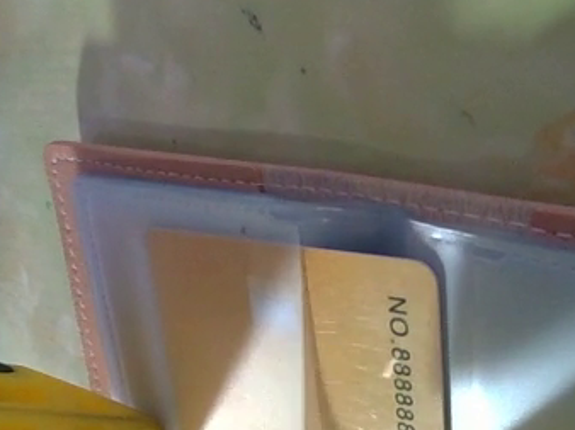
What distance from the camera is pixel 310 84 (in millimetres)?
96

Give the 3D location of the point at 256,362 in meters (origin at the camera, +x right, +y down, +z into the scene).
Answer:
(-0.005, 0.024, 0.108)

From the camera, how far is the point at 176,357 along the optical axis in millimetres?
124

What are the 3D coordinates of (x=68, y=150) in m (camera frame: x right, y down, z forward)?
(-0.045, -0.013, 0.143)

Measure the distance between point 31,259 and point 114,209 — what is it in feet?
0.178

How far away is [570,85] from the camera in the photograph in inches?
2.79

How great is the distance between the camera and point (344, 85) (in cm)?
9.2

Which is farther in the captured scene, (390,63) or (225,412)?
(225,412)

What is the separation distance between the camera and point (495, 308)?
8.0cm

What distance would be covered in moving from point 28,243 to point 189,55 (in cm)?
8.1

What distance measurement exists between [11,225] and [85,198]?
0.049m

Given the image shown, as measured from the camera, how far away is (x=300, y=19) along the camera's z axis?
94mm

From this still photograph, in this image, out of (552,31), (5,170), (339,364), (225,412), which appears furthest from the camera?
(5,170)

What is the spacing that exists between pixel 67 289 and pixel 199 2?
8.3 cm

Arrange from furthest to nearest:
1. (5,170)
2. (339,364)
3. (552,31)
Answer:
(5,170) → (339,364) → (552,31)

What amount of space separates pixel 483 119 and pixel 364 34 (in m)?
0.020

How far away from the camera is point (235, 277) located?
107mm

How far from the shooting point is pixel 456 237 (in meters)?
0.082

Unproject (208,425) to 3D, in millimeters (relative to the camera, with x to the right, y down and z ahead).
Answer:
(-15, 39, 122)

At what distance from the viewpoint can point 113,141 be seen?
0.133m

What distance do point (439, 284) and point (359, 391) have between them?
22mm

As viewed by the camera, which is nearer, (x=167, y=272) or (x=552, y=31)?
(x=552, y=31)
